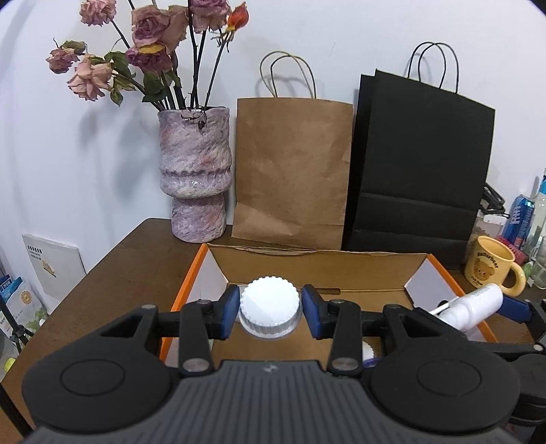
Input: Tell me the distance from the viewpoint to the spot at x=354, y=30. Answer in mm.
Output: roughly 356 millimetres
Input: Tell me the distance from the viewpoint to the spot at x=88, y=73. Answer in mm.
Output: roughly 235 millimetres
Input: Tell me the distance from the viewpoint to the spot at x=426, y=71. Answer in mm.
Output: roughly 372 millimetres
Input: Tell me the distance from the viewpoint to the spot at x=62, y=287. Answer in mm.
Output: roughly 767 millimetres
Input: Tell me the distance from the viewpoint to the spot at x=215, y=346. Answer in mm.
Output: roughly 262 millimetres
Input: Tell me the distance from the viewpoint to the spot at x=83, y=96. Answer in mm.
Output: roughly 254 millimetres
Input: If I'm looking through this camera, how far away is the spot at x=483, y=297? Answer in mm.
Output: roughly 143 millimetres
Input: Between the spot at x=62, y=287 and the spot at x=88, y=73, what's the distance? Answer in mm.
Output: roughly 933 millimetres
